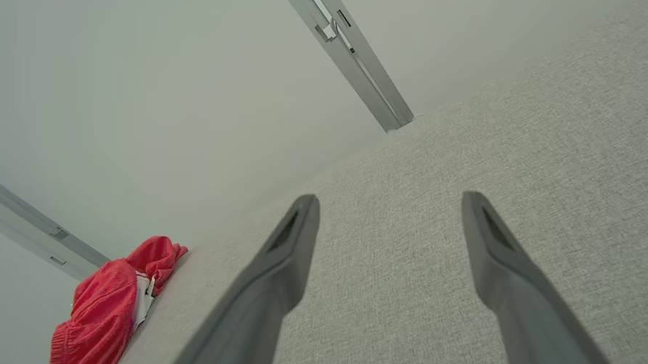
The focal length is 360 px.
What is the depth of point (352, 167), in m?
0.461
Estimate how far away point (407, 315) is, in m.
0.237
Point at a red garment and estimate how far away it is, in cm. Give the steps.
Location: (105, 322)
Endpoints: (71, 308), (127, 343)
Size in the image = √((127 - 71)² + (343 - 308)²) = 66 px
Actual size ≈ 8.8 cm
Distance = focal length × actual size / size in the image = 360 × 8.8 / 66 = 48.0 cm
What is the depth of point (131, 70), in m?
0.744
